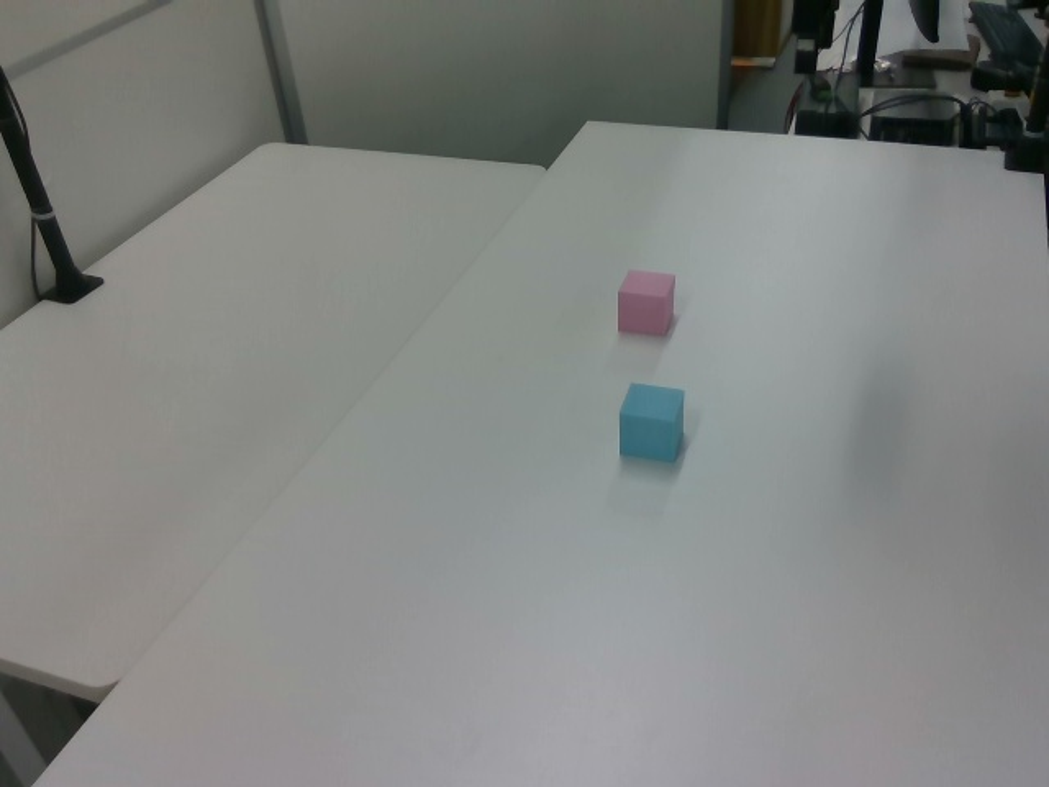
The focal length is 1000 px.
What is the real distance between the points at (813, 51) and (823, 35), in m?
0.09
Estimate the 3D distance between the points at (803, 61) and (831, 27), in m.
0.10
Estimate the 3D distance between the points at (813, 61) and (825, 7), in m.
0.05
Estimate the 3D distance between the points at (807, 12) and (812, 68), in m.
0.05
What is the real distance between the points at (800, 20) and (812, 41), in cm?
2.4
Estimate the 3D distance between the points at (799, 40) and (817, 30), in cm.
2.8
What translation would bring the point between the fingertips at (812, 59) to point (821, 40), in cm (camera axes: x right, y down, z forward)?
1.8, -3.0, 2.7
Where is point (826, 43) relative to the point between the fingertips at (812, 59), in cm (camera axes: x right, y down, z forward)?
2.4, -2.7, 2.7
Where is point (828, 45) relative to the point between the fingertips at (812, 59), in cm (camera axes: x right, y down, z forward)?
2.6, -2.5, 2.7
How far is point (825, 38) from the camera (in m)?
1.08
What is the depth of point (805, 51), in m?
1.00
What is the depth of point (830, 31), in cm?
107.8
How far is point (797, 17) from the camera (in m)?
0.97
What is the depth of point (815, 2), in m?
0.96
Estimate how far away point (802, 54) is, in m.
1.01
